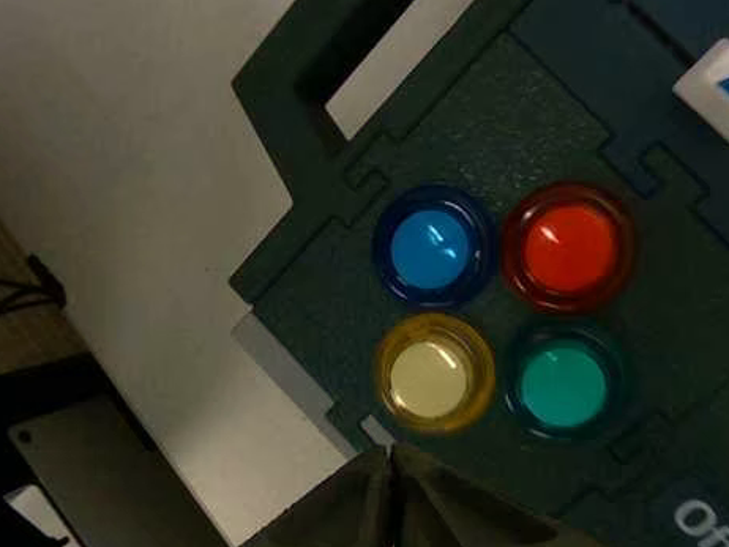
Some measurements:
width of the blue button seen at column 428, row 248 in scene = 19 mm
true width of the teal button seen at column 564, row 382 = 20 mm
